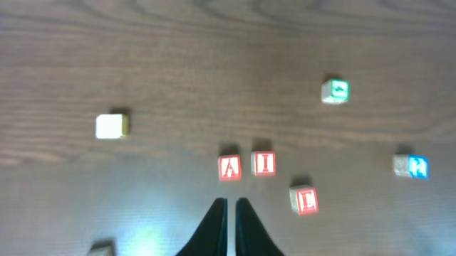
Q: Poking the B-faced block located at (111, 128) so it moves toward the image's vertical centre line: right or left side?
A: Left.
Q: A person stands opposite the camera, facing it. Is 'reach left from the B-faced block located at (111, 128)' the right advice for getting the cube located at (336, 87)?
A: Yes.
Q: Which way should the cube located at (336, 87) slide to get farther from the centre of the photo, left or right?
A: Right.
